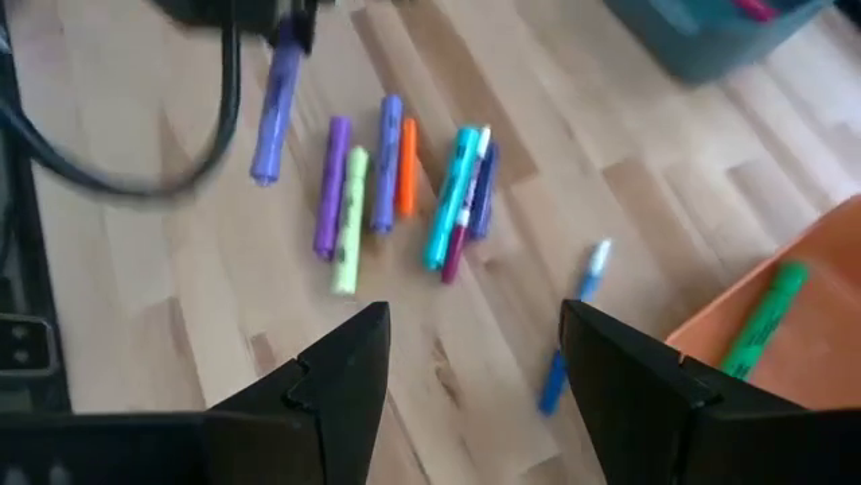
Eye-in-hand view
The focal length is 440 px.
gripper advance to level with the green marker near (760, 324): 17 cm.
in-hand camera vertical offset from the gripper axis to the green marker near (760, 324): 10 cm down.
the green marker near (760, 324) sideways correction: 21 cm right.
